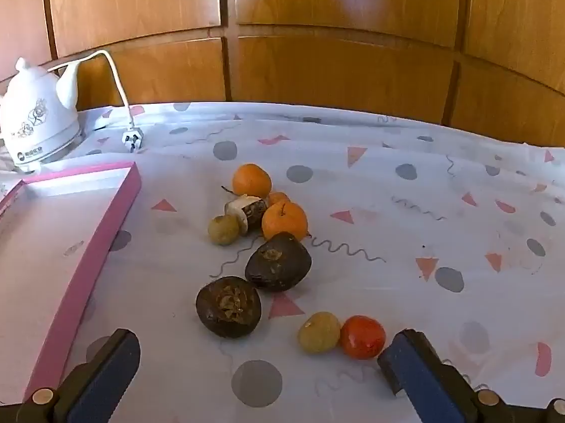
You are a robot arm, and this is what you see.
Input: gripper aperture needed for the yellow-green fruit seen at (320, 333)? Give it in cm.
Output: Approximately 2.8 cm.
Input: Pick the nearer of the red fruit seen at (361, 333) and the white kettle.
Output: The red fruit is nearer the lens.
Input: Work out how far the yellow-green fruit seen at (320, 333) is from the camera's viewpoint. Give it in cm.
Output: 17.9 cm.
